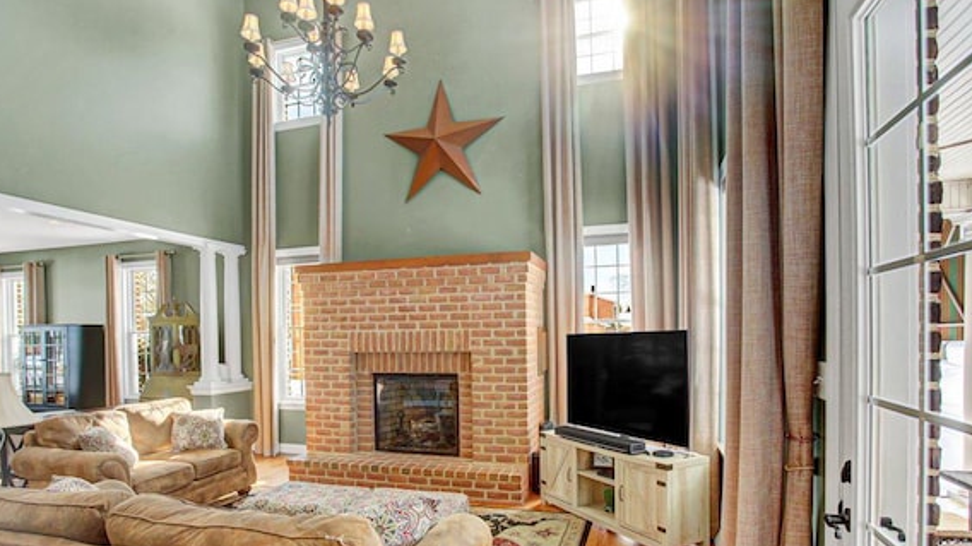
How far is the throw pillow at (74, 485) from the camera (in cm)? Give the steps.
Edges: (46, 487), (96, 487)
Real size ≈ 18.9 cm
Size in pixels = 96 − 46 = 50 px
Focal length ≈ 510 px
Depth = focal length × real size ÷ size in pixels = 510 × 18.9 ÷ 50 = 192.8 cm
